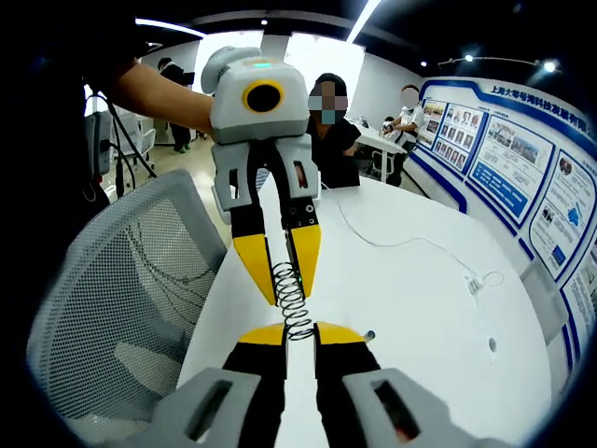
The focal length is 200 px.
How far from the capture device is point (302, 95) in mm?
116

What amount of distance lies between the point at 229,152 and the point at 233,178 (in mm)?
23

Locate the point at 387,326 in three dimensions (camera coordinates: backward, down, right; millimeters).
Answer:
(-269, 153, 138)

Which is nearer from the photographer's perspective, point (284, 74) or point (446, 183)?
point (284, 74)

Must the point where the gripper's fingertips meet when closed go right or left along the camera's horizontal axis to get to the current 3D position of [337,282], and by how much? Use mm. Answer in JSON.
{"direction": "right", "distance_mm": 56}

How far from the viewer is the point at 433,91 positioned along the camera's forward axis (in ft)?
8.82

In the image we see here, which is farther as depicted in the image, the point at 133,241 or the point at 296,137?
the point at 133,241

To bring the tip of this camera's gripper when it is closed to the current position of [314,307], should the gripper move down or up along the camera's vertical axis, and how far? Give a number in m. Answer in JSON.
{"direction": "down", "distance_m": 0.052}

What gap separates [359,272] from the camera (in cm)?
35.4

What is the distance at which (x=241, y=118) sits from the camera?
0.12 m

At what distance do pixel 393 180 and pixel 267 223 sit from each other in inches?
98.85

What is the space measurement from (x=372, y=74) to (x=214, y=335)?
5031 millimetres

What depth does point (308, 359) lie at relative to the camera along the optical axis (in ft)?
0.70

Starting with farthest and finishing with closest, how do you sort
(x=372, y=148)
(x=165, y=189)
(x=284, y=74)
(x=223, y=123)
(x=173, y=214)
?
(x=372, y=148), (x=173, y=214), (x=165, y=189), (x=223, y=123), (x=284, y=74)

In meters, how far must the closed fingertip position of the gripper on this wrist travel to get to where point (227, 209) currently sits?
0.10

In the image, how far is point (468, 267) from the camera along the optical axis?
436 millimetres

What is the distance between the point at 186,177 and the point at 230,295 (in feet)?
0.61

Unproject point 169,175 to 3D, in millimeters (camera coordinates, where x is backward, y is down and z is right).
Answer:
(-223, -77, -186)

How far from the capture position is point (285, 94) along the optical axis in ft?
0.36

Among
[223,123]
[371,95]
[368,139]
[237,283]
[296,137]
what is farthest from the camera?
[371,95]

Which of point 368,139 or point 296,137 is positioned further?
point 368,139

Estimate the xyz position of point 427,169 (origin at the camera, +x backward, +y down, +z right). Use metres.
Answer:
(-3.099, -1.188, 2.419)

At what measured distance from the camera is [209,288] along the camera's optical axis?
306 mm

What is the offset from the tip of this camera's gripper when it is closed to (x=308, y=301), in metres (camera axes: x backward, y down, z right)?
(-0.160, 0.045, 0.006)

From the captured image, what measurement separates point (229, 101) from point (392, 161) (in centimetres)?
252.3

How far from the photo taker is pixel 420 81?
118.73 inches

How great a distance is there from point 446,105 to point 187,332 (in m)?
4.34
